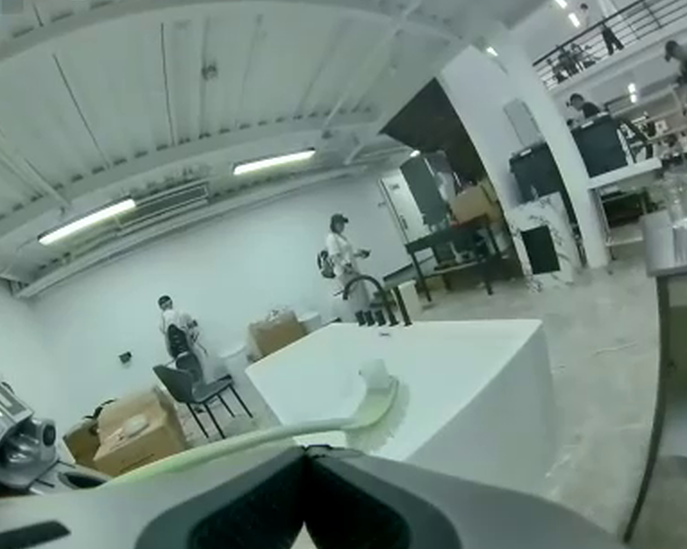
depth at the tub located at (463, 368)	2.3 feet
the brush located at (372, 395) distance from viewpoint	1.0 feet
the spot at (189, 122) depth	7.8 feet
the spot at (235, 149) range from camera	10.1 feet
depth to the spot at (173, 268)	12.0 feet
distance camera to the spot at (86, 110)	4.8 feet
the brush located at (372, 395) → the tub located at (463, 368) length	1.7 feet
true distance the spot at (189, 122) to the spot at (86, 110)	3.4 feet
